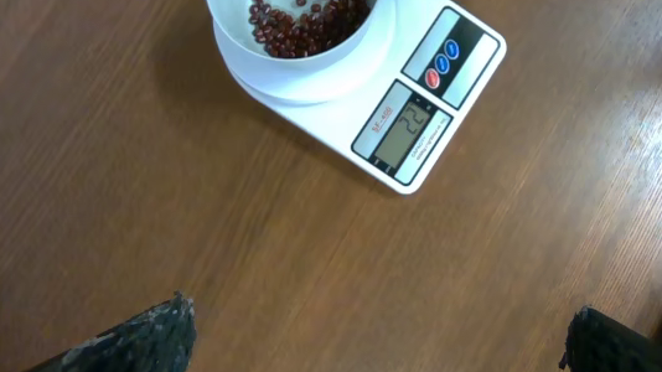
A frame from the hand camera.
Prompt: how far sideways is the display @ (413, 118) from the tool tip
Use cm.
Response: Right 2.1 cm

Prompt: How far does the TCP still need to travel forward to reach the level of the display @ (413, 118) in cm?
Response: Roughly 24.0 cm

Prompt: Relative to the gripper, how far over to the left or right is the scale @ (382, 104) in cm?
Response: Left 0.4 cm

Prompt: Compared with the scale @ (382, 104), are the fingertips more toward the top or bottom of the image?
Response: Bottom

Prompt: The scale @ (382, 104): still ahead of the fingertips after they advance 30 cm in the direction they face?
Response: No

